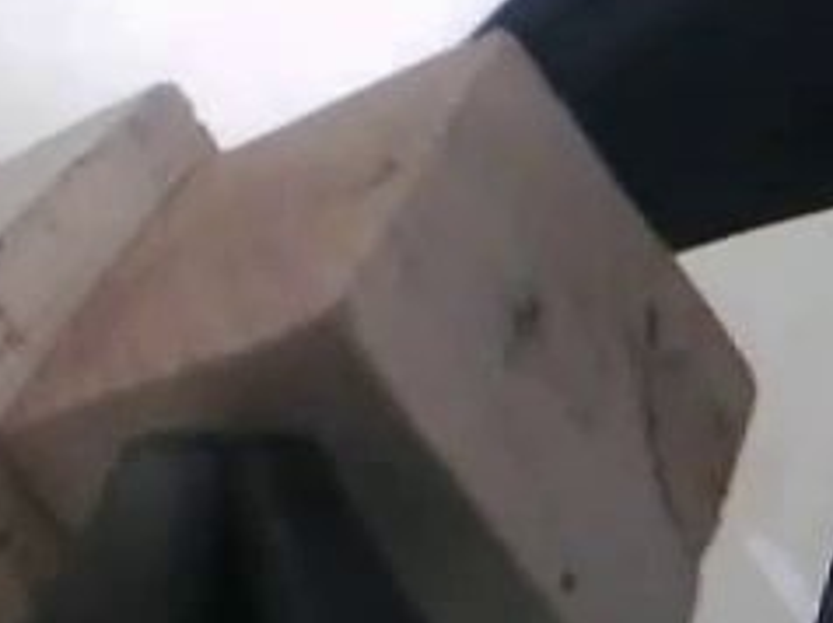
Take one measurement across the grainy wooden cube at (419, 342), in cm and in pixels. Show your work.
True size: about 5.4 cm
Edge pixels: (156, 219), (726, 487)
Apparent size = sqrt((726 - 156)^2 + (487 - 219)^2) = 630 px
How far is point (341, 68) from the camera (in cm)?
52.3
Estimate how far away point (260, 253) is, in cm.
13.7
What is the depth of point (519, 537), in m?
0.12
